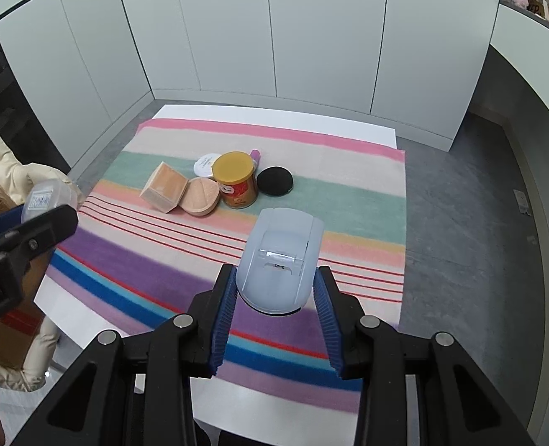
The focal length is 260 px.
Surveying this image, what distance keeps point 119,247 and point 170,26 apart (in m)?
1.269

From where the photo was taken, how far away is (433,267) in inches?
30.37

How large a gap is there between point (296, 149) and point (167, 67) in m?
1.305

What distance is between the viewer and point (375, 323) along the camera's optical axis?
0.075 meters

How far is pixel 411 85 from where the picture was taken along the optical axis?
0.863 meters

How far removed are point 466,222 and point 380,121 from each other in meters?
0.615

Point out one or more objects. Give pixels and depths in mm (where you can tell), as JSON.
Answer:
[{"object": "pink-capped tube", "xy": [255, 153]}, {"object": "pale blue-grey plastic case", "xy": [278, 261], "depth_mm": 124}]

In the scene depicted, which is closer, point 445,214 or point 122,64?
point 445,214

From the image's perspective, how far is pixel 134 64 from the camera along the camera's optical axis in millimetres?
1194

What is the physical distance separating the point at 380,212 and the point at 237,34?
1.087 meters

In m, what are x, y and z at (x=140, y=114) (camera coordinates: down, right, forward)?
(-0.684, -0.866, 1.389)

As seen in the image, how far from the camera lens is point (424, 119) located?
96.8 centimetres

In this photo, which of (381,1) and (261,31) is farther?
(261,31)

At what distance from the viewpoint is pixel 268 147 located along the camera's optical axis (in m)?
0.440

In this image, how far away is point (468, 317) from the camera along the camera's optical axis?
0.654 m

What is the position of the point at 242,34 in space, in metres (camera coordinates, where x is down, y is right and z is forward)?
(-0.856, -0.146, 0.940)

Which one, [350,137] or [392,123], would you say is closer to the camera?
[350,137]

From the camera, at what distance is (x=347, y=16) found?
72.5cm
